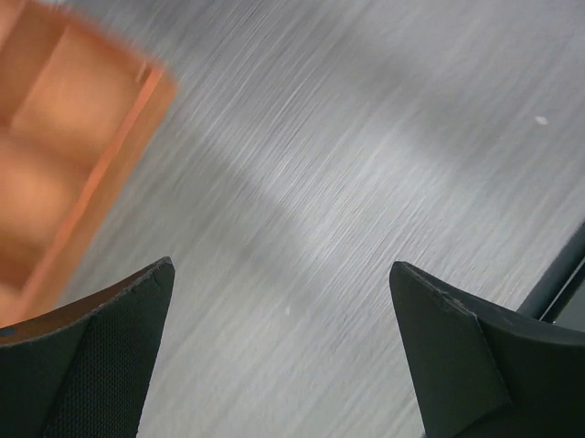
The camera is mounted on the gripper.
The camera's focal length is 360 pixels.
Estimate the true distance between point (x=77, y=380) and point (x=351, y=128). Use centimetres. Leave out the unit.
26.5

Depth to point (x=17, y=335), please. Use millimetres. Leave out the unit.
72

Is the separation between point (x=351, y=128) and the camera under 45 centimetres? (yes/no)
Yes.

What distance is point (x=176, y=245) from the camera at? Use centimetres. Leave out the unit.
28.4

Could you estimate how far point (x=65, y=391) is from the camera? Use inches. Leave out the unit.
2.9

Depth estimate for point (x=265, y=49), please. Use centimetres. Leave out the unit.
28.5

